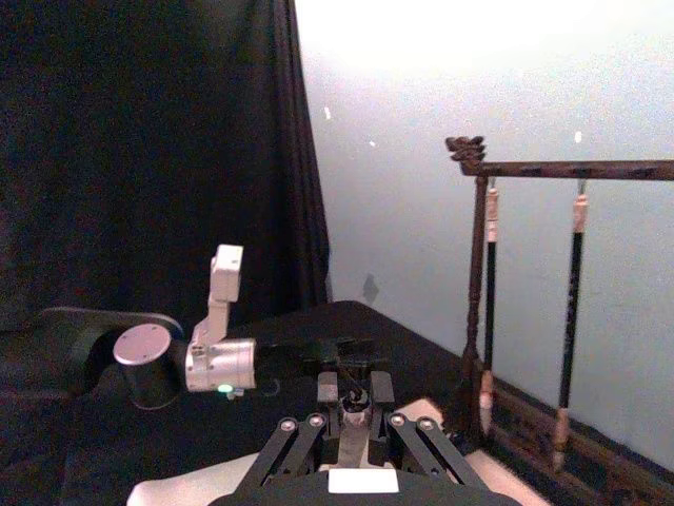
Looking at the surface at (x=22, y=449) and the surface at (x=655, y=472), what sits nearer the lens is the surface at (x=655, y=472).
From the viewpoint of this photo, the surface at (x=395, y=122) is 30 inches away.
The extra depth of the surface at (x=266, y=117) over the surface at (x=160, y=46) is 5 inches.
Of the two, the surface at (x=315, y=239) and the surface at (x=159, y=244), the one nearest the camera is the surface at (x=159, y=244).
The surface at (x=160, y=46) lies at a distance from the surface at (x=655, y=472) of about 44 inches.
In the real scene, the surface at (x=315, y=239) and the surface at (x=22, y=449) are separated by 33 inches, point to point.
